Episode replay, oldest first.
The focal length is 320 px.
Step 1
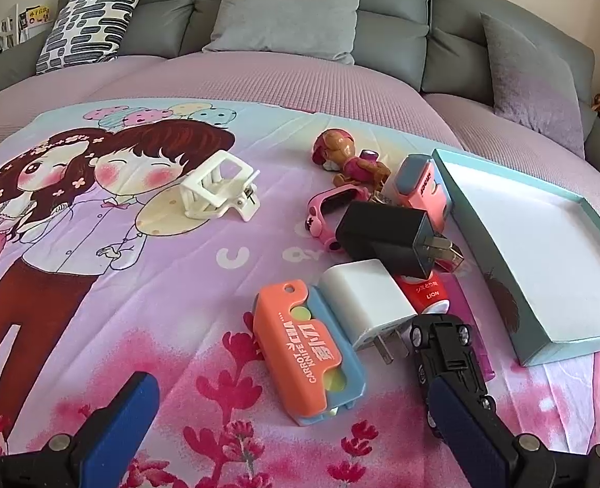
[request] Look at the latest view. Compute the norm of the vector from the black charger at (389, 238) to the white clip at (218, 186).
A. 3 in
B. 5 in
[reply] B
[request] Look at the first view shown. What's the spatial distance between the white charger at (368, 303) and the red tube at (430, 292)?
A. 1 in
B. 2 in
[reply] B
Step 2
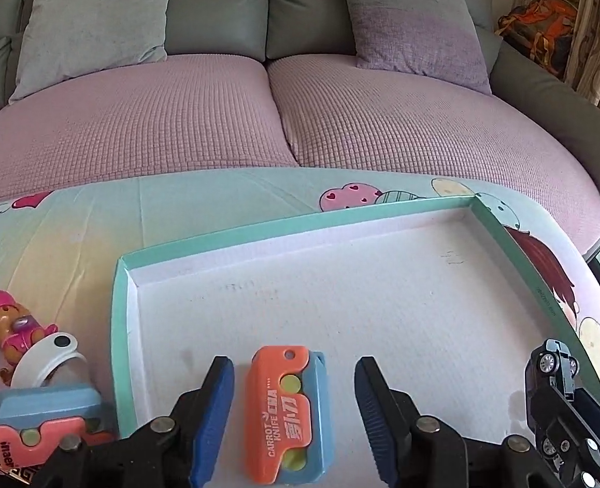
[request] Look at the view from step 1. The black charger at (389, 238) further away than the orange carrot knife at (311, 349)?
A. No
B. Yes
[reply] B
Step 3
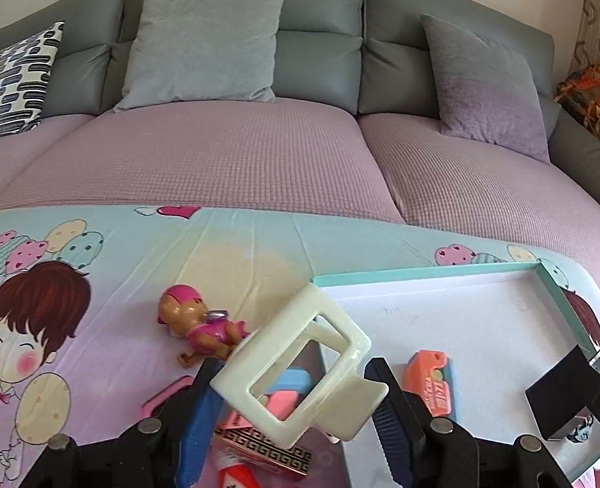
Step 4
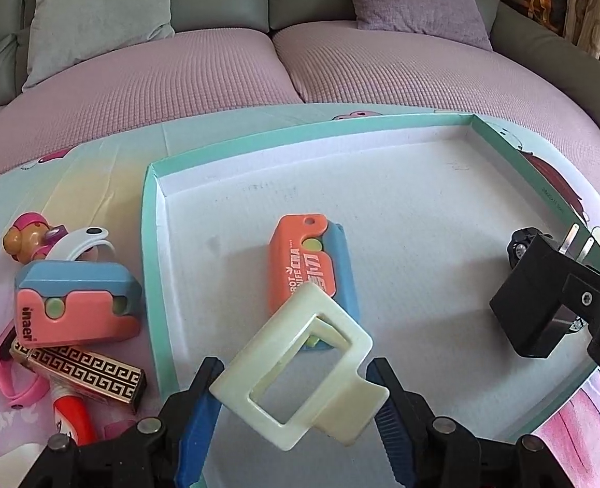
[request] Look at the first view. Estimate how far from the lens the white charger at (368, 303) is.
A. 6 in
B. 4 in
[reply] A
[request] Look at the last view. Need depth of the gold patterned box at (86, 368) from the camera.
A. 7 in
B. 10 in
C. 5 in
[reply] C
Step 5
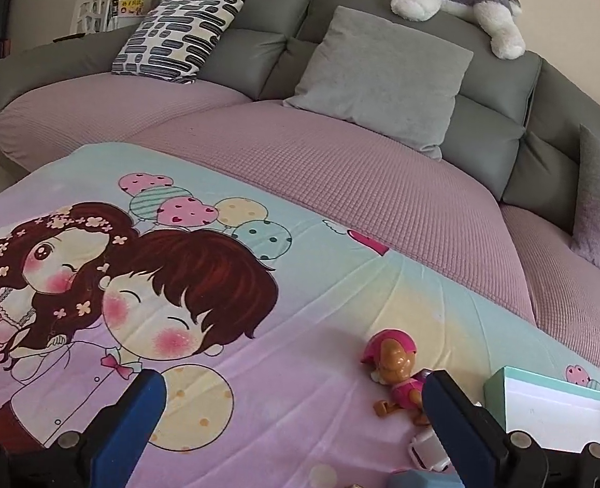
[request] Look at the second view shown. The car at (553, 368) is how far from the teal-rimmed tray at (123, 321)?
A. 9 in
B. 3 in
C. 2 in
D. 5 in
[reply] A
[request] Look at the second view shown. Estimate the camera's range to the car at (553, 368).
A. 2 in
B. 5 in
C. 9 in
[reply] B
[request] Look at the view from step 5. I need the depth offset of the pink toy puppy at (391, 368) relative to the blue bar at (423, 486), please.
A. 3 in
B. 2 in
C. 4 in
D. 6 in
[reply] A
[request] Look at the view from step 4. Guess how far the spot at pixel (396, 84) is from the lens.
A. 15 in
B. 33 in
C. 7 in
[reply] A
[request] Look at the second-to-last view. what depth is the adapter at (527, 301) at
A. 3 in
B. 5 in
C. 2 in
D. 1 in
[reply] B
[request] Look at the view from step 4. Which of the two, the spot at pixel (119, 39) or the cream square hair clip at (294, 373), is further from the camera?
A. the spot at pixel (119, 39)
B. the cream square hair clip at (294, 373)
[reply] A
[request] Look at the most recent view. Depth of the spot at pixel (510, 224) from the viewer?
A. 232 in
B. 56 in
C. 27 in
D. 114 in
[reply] C
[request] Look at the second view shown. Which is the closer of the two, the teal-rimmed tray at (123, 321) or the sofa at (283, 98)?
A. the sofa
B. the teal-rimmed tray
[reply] B
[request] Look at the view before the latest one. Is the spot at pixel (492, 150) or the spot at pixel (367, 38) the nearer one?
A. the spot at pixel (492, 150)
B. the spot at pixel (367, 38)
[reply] A
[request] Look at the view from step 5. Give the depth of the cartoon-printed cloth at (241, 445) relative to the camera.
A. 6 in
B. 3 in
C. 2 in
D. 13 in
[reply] A
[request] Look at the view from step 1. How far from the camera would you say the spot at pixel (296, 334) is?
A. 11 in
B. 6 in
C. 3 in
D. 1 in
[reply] B
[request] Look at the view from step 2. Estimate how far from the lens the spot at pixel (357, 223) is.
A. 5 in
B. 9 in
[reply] B
